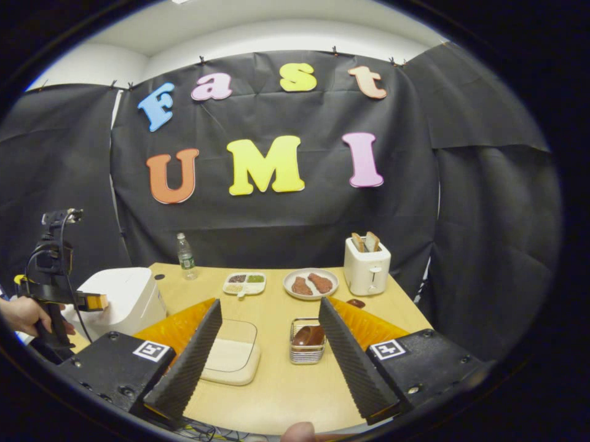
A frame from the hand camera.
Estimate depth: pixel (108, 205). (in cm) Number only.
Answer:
69.5
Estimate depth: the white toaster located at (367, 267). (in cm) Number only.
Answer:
56.3
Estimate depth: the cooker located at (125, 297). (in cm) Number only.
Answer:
28.1
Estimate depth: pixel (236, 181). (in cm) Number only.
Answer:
87.7
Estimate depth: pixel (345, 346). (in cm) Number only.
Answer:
8.2
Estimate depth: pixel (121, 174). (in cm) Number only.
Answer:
71.9
